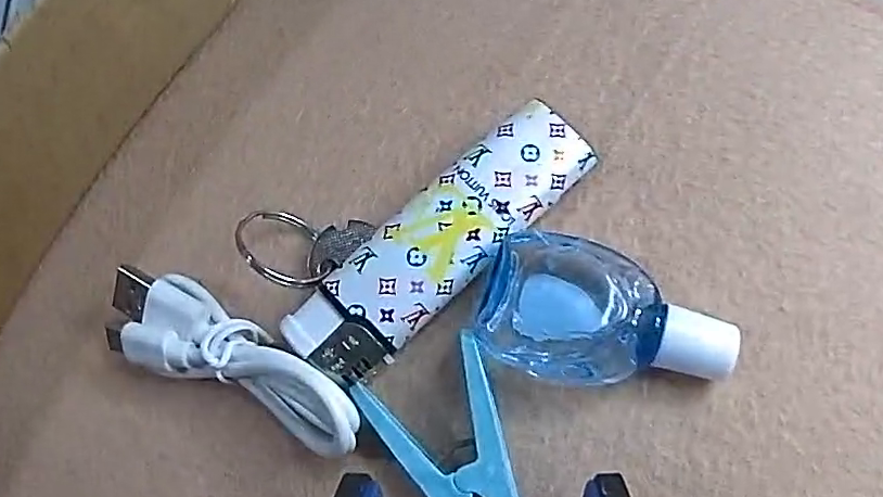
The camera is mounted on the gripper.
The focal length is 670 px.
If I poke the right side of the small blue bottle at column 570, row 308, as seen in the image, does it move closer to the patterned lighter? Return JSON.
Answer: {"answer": "yes"}
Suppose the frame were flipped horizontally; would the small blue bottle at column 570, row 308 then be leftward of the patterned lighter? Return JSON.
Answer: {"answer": "yes"}
